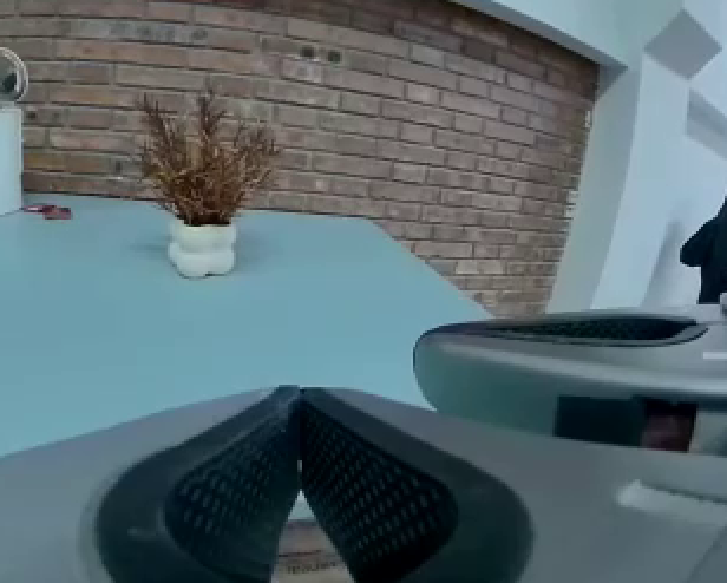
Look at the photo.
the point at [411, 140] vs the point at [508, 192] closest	The point at [411, 140].
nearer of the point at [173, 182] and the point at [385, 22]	The point at [173, 182].
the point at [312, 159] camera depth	890 millimeters.
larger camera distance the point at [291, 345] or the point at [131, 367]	The point at [291, 345].
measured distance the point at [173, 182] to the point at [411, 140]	753 millimeters.
